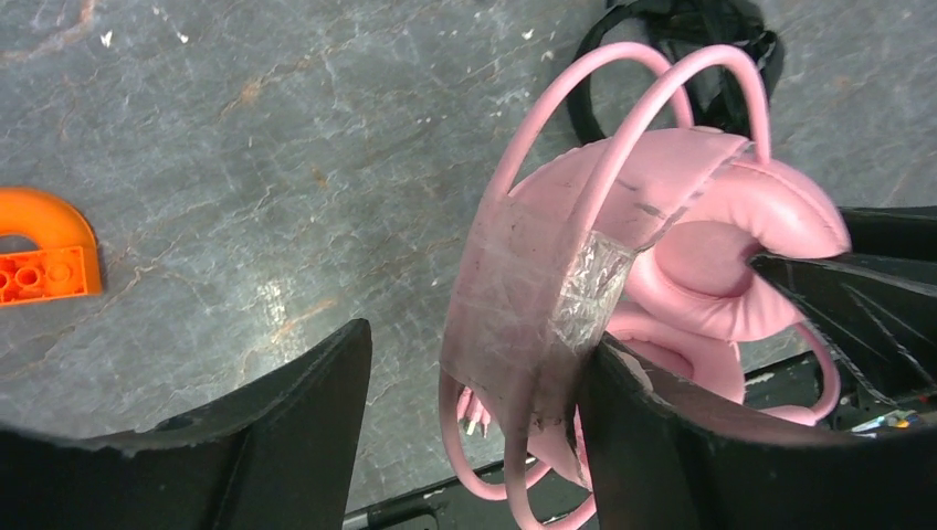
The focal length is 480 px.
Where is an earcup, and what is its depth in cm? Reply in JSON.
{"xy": [766, 209], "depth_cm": 18.9}
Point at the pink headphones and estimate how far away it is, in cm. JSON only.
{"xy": [662, 199], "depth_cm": 12.3}
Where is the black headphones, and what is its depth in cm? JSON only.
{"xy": [697, 22], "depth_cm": 38.3}
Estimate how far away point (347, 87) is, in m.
0.372
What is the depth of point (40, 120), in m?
0.321
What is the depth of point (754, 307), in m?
0.228
